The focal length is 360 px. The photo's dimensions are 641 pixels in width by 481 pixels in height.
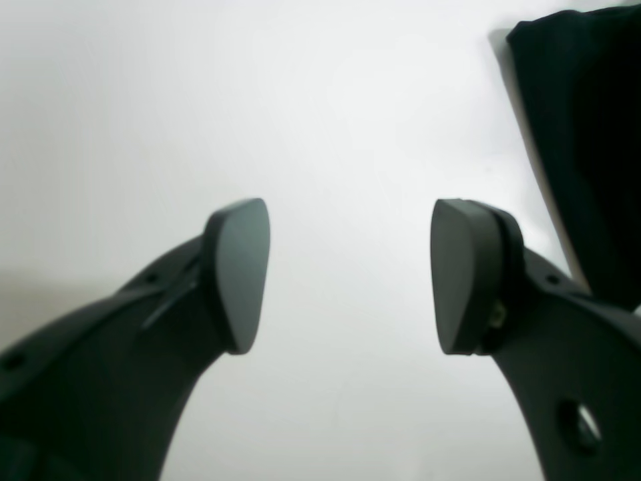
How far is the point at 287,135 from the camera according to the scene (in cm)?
21.1

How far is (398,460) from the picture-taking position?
0.195m

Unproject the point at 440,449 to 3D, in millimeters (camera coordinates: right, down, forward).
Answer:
(69, 119, 199)

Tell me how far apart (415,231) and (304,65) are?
11.8 cm

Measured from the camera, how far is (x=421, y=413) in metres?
0.200

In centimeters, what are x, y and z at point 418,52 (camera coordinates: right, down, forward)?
(6.4, -12.2, 23.1)

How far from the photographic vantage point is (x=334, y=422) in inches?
7.59

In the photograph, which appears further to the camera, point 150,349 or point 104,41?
point 104,41

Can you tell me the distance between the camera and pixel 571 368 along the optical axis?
0.208ft

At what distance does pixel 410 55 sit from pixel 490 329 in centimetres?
20.3

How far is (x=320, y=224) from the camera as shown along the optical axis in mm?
206

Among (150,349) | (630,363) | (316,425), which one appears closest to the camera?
(630,363)

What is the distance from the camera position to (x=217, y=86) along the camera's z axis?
20.8 cm

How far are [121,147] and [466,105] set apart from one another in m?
0.204

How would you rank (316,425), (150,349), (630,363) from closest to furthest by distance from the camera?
(630,363)
(150,349)
(316,425)

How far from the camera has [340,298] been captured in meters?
0.202

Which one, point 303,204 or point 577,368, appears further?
point 303,204

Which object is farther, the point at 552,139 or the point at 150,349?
the point at 552,139

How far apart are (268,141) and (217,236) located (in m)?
0.133

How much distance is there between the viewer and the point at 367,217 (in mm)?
211

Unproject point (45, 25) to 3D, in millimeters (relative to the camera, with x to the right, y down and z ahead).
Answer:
(-140, -110, 200)

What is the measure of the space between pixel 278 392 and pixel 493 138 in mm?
205
